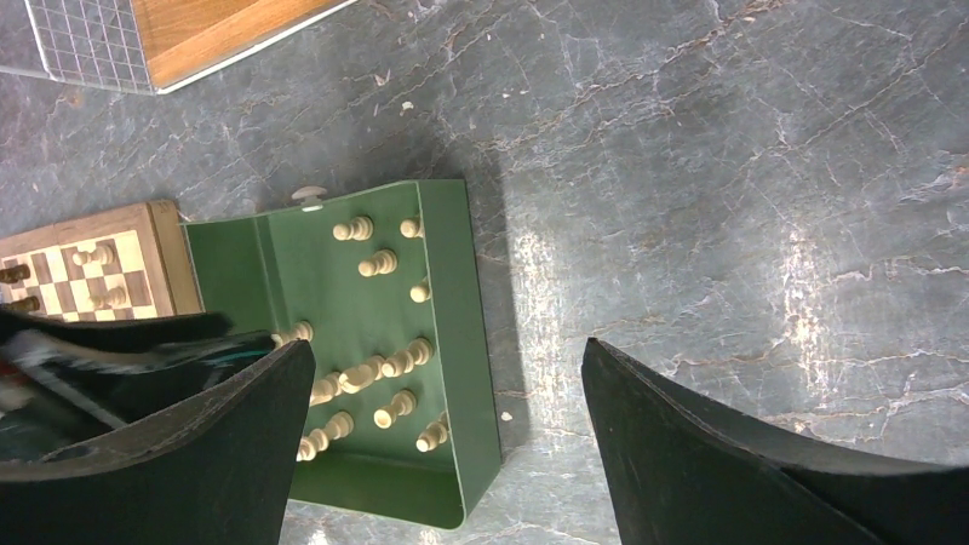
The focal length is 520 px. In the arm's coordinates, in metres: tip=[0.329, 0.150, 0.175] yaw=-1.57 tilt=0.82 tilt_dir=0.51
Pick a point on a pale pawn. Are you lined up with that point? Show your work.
Pale pawn: pixel (357, 229)
Where the gripper would land if lowered vertically: (585, 273)
Offset right in the picture ≈ -0.144 m
Offset up in the picture ≈ 0.021 m
Picture right, in the arm's axes = (cos(yaw), sin(yaw)) = (cos(-1.57), sin(-1.57)) = (0.001, -1.000)
Picture up, in the arm's axes = (-sin(yaw), cos(yaw)) = (1.000, 0.001)
Move = offset right × picture right + offset up × picture up = -0.144 × (0.001, -1.000) + 0.021 × (1.000, 0.001) = (0.021, 0.144) m
Goal = tip + move = (0.329, 0.150) + (0.021, 0.144) = (0.350, 0.294) m
Length of the move = √(0.021² + 0.144²) = 0.146 m
Lined up (within 0.02 m)? 0.146 ≥ 0.02, so no
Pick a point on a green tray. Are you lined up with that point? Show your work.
Green tray: pixel (279, 277)
Where the gripper would land if lowered vertically: (585, 273)
Offset right in the picture ≈ -0.231 m
Offset up in the picture ≈ -0.018 m
Picture right, in the arm's axes = (cos(yaw), sin(yaw)) = (cos(-1.57), sin(-1.57)) = (0.001, -1.000)
Picture up, in the arm's axes = (-sin(yaw), cos(yaw)) = (1.000, 0.001)
Move = offset right × picture right + offset up × picture up = -0.231 × (0.001, -1.000) + (-0.018) × (1.000, 0.001) = (-0.018, 0.231) m
Goal = tip + move = (0.329, 0.150) + (-0.018, 0.231) = (0.311, 0.381) m
Length of the move = √((-0.018)² + 0.231²) = 0.232 m
Lined up (within 0.02 m)? 0.232 ≥ 0.02, so no
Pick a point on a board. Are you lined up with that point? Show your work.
Board: pixel (136, 229)
Where the gripper would land if lowered vertically: (585, 273)
Offset right in the picture ≈ -0.364 m
Offset up in the picture ≈ 0.017 m
Picture right, in the arm's axes = (cos(yaw), sin(yaw)) = (cos(-1.57), sin(-1.57)) = (0.001, -1.000)
Picture up, in the arm's axes = (-sin(yaw), cos(yaw)) = (1.000, 0.001)
Move = offset right × picture right + offset up × picture up = -0.364 × (0.001, -1.000) + 0.017 × (1.000, 0.001) = (0.017, 0.364) m
Goal = tip + move = (0.329, 0.150) + (0.017, 0.364) = (0.346, 0.514) m
Length of the move = √(0.017² + 0.364²) = 0.364 m
Lined up (within 0.02 m)? 0.364 ≥ 0.02, so no
